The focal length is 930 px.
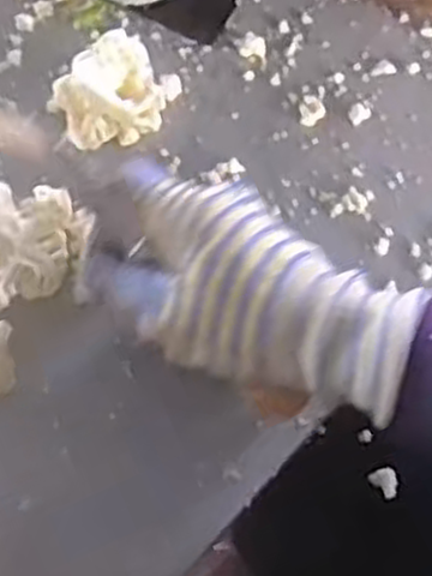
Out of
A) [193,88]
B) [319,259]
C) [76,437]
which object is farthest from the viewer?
[193,88]

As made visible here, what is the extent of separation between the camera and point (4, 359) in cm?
38.8

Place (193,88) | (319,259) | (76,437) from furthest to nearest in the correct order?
(193,88)
(76,437)
(319,259)

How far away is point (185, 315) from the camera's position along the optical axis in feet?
1.12

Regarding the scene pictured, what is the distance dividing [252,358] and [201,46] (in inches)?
7.31

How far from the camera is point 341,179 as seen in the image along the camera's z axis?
1.439ft

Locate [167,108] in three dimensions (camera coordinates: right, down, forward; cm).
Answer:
(-2.4, -8.7, 44.5)

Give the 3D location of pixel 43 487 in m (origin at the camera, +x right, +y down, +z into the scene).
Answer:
(-0.074, 0.085, 0.393)

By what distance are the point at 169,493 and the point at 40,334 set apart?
0.294ft

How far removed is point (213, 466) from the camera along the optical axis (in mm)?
399

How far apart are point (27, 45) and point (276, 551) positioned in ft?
0.93

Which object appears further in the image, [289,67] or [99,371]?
[289,67]

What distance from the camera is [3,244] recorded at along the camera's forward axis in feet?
1.31

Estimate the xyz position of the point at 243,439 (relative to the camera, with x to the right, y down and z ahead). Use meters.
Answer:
(0.011, 0.065, 0.400)

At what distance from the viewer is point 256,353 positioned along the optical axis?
1.121 ft

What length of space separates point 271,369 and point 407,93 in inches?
7.10

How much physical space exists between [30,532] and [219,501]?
8.0 centimetres

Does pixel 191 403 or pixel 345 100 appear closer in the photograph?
pixel 191 403

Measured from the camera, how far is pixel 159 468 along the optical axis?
39.9 centimetres

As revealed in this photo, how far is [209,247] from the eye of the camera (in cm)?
34.2

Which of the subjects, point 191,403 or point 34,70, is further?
point 34,70

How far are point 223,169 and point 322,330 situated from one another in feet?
0.41

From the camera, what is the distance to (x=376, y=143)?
17.55 inches
